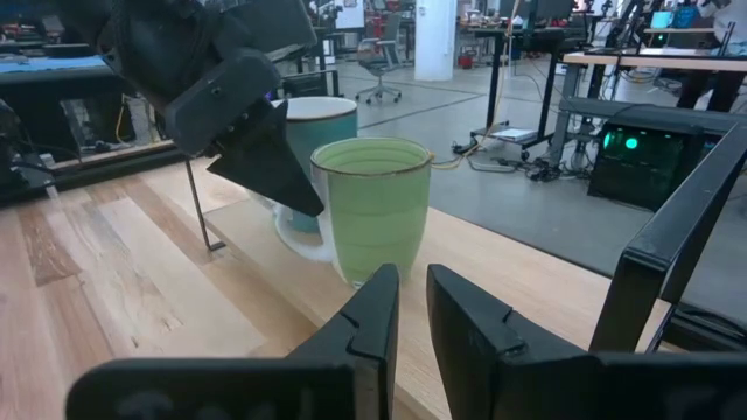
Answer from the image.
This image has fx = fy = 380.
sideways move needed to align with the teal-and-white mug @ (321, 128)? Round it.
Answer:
2 in to the left
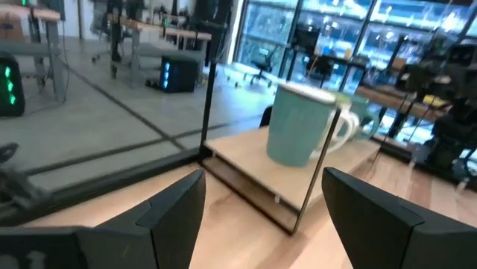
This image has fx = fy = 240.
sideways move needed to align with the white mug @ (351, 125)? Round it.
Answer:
6 in to the right
